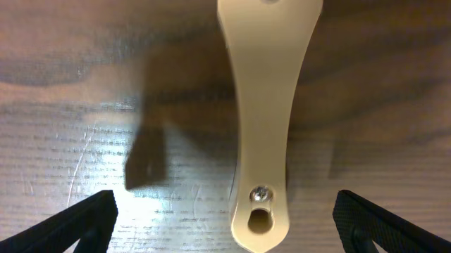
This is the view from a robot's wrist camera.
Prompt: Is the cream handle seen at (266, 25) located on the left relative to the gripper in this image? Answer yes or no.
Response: No.

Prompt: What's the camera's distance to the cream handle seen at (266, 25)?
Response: 7.4 centimetres.

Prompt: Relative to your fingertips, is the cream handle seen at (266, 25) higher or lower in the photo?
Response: Higher.

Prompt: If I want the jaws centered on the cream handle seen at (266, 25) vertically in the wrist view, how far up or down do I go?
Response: 7.0 centimetres up.

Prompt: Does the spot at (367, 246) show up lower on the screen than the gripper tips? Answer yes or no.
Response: Yes.

